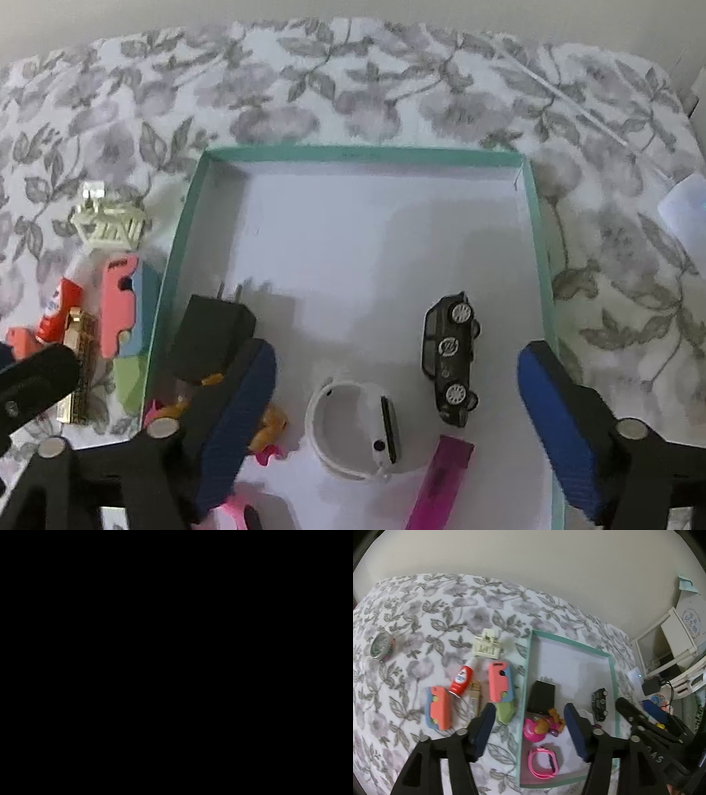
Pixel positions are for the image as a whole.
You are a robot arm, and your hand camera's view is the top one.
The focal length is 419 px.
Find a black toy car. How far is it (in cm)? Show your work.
Pixel: (452, 359)
Endpoints: (421, 359), (473, 360)
Apparent size = √((473 - 421)² + (360 - 359)²) = 52 px
True size ≈ 2.8 cm
Distance = focal length · true size / apparent size = 419 · 2.8 / 52 = 22.6 cm
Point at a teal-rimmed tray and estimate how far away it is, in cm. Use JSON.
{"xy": [545, 298], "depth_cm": 23.6}
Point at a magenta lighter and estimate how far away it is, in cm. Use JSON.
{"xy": [435, 502], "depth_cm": 19.3}
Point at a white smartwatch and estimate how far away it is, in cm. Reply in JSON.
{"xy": [356, 430], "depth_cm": 21.9}
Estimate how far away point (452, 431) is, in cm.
22.0
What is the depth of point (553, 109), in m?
0.343
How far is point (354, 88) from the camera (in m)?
0.345
